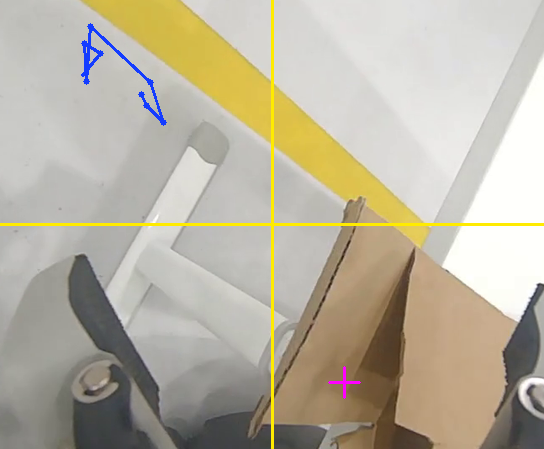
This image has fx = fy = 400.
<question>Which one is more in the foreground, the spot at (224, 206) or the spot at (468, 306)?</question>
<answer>the spot at (468, 306)</answer>
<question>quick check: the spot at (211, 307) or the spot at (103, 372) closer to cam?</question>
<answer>the spot at (103, 372)</answer>
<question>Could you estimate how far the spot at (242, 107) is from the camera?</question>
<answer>approximately 78.4 cm</answer>
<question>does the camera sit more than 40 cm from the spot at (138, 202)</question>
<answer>yes</answer>
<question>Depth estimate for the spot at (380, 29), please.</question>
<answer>approximately 93.3 cm</answer>
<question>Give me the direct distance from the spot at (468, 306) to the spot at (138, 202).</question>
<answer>approximately 61.7 cm</answer>
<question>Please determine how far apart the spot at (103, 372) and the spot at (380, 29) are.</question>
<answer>approximately 101.2 cm</answer>
